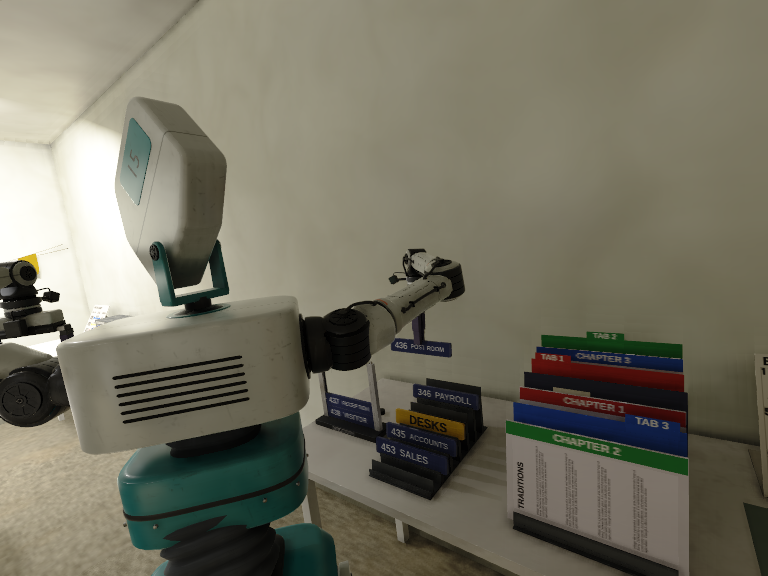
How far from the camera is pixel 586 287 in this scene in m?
1.109

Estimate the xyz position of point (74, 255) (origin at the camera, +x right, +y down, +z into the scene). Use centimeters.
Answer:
(-336.7, -35.4, 403.3)

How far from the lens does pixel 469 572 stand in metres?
1.495

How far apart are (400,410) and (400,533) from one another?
93.1cm

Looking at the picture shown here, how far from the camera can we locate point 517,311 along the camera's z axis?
4.095 ft

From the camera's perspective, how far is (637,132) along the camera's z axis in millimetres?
969

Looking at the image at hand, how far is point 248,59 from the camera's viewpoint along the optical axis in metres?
1.809

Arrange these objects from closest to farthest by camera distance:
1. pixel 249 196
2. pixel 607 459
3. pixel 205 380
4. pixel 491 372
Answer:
pixel 205 380
pixel 607 459
pixel 491 372
pixel 249 196

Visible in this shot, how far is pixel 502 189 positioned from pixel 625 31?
48.1cm

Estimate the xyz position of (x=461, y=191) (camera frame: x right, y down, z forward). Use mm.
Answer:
(269, -335, 1287)

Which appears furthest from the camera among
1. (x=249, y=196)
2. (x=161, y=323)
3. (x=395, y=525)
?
(x=249, y=196)

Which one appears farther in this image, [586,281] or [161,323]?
[586,281]

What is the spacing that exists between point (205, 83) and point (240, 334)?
209.6 cm

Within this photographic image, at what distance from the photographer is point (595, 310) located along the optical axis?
1107 mm

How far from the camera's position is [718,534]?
703 millimetres

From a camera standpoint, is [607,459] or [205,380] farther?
[607,459]

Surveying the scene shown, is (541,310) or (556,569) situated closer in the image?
(556,569)

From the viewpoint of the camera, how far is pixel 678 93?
2.979ft

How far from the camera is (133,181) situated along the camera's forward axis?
0.608 metres

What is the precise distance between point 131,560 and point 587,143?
8.375 ft

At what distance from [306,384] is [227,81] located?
1.946 m

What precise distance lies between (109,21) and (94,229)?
7.140 feet

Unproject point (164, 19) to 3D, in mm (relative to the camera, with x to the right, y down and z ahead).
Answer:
(-1227, -1500, 2071)
